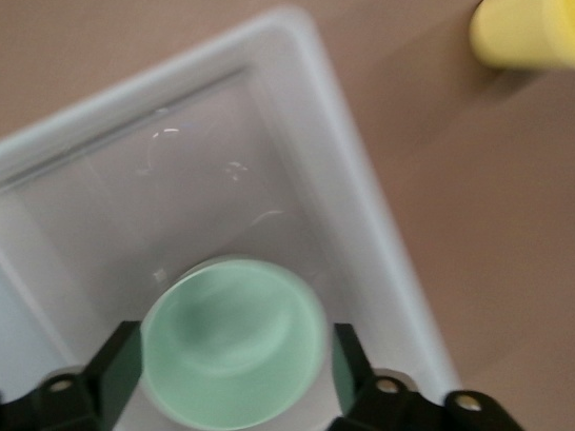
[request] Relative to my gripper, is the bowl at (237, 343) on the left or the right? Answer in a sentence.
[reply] In this image, the bowl at (237, 343) sits on the gripper's left.
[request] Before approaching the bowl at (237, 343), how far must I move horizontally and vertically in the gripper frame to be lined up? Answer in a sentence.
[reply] In the gripper frame, pointing the fingers straight at the bowl at (237, 343) calls for a shift of 10 millimetres to the left and 78 millimetres down.
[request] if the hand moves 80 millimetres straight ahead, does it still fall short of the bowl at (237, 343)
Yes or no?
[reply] yes
